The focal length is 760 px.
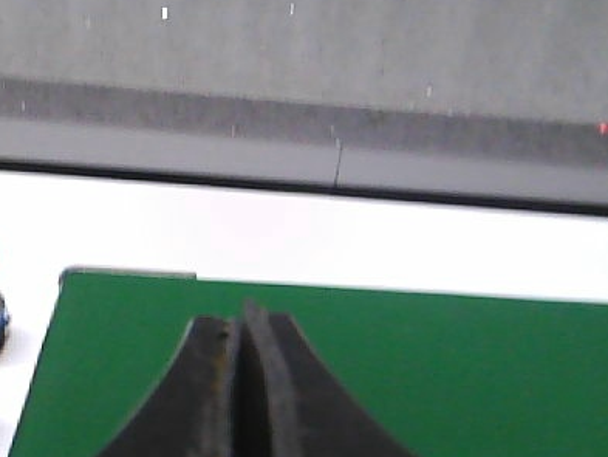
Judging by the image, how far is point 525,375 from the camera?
0.421 m

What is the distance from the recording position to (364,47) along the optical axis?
587mm

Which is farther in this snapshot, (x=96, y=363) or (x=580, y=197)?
(x=580, y=197)

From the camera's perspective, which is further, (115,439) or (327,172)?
(327,172)

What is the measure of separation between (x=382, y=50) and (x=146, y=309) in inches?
11.36

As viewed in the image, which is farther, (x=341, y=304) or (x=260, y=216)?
(x=260, y=216)

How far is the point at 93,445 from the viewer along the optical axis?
353 mm

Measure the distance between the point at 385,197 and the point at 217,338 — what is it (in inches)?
21.77

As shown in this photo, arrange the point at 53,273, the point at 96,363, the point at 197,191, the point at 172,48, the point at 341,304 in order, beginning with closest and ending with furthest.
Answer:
the point at 96,363 < the point at 341,304 < the point at 53,273 < the point at 172,48 < the point at 197,191

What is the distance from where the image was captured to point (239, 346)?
126 mm

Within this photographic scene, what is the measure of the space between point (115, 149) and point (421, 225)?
0.261 metres

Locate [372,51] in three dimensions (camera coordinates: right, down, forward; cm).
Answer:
(5.3, -13.7, 59.0)

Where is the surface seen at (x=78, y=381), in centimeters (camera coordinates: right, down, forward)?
(-11.4, 7.7, 38.1)

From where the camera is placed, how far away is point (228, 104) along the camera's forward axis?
59.2 cm

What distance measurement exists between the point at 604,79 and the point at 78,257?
429mm

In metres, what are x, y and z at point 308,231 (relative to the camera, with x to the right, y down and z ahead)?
(0.004, 0.002, 0.608)

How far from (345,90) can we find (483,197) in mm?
153

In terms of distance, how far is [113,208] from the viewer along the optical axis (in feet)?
1.977

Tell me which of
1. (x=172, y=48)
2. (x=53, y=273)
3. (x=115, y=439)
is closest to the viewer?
(x=115, y=439)

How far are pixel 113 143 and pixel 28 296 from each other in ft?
0.523

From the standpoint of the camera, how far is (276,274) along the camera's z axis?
56.2cm

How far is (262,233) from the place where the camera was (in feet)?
1.966

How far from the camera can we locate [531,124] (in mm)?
606
